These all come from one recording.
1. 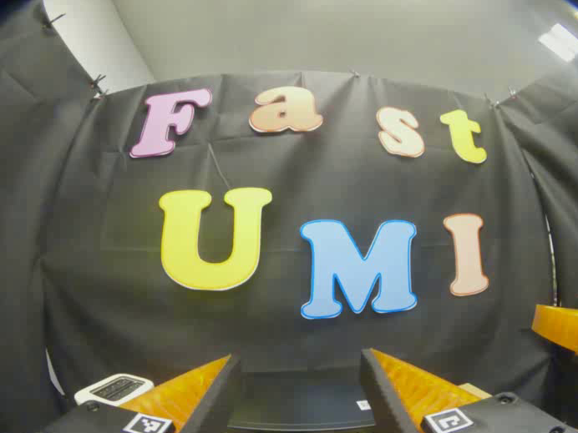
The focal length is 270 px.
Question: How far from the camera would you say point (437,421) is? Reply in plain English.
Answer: Somewhere near 5.3 cm.

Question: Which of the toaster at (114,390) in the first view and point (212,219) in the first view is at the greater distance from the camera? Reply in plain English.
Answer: Point (212,219) in the first view lies farther out.

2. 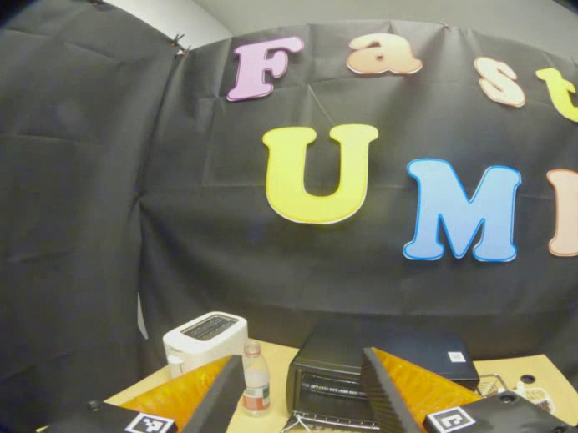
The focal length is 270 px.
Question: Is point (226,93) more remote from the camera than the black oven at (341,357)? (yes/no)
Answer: Yes

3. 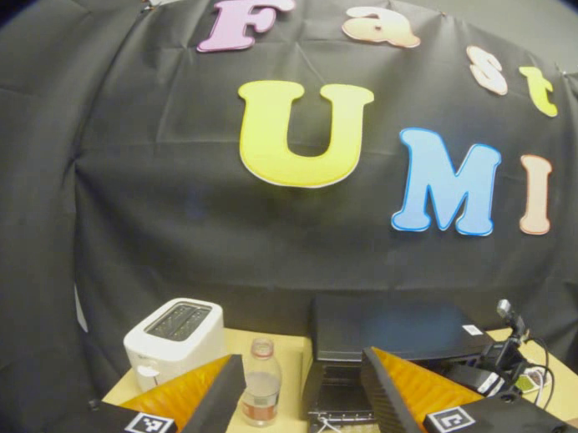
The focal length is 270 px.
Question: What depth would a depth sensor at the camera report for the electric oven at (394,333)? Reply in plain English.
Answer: Roughly 38.7 cm from the viewpoint.

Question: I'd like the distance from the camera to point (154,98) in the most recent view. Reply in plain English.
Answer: Roughly 65.9 cm from the viewpoint.

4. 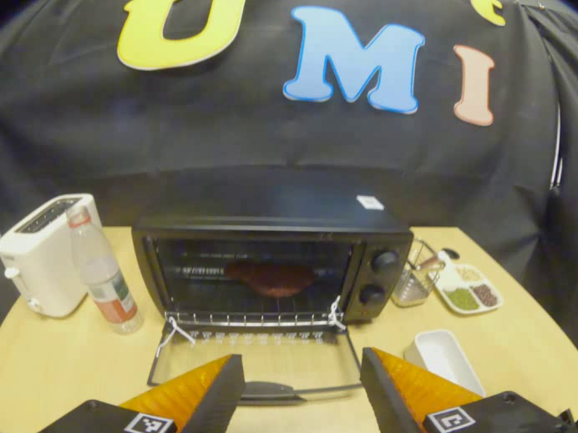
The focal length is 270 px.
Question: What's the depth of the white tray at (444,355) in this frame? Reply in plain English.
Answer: About 29.4 cm.

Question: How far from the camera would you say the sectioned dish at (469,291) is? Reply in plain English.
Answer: It's 43.9 cm away.

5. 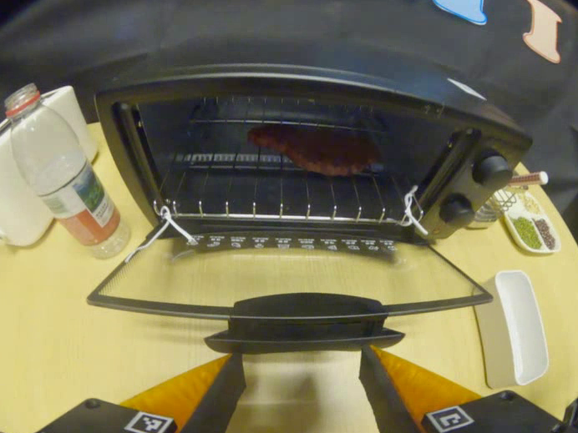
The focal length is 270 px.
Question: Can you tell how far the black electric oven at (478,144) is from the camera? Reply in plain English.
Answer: Roughly 15.3 cm from the viewpoint.

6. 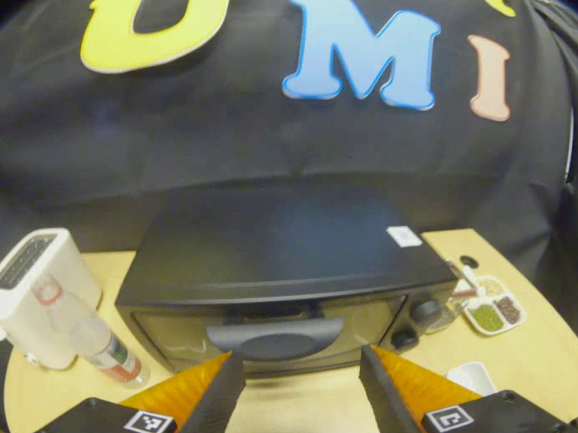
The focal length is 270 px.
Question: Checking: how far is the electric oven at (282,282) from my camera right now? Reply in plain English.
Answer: About 20.9 cm from the camera.

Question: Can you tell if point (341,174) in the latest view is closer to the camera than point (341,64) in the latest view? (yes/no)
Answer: No

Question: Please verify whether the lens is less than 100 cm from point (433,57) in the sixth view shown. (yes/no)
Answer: Yes

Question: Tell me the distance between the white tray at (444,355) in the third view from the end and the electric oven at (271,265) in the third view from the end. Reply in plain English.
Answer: They're about 31.6 cm apart.

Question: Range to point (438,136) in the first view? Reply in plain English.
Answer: Around 86.4 cm.

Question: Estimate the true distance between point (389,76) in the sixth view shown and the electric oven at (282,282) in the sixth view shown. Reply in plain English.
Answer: ~56.6 cm

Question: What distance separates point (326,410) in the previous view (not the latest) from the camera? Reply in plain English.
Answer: 15.9 cm, roughly.

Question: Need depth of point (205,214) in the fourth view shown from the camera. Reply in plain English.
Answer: I'd estimate 32.1 cm.

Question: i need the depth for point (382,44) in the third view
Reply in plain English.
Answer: It's 61.9 cm away.

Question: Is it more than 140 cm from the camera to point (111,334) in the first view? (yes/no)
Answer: No

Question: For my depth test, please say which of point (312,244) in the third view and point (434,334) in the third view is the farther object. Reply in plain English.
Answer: The farther one is point (312,244) in the third view.

